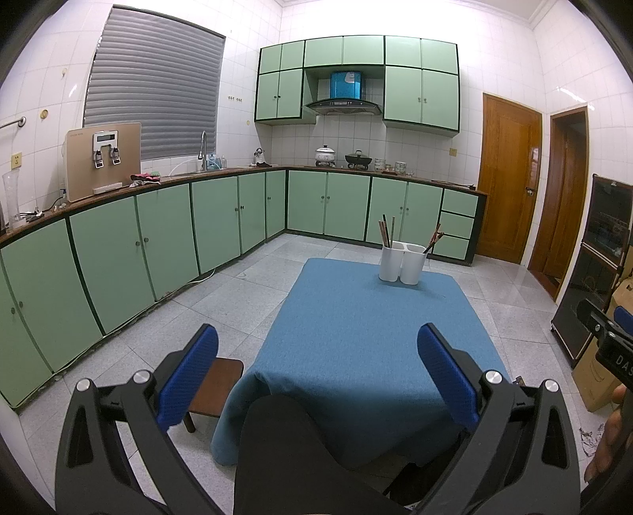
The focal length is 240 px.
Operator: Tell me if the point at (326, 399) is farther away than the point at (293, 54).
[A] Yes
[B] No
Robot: B
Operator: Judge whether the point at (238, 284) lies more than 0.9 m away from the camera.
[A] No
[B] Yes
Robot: B
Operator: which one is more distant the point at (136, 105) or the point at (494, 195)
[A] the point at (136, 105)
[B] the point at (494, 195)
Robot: B
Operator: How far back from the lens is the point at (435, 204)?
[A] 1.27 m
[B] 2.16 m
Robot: B
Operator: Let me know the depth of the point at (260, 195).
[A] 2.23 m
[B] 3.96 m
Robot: A
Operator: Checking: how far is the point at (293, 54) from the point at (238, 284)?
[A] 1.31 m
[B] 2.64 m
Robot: B
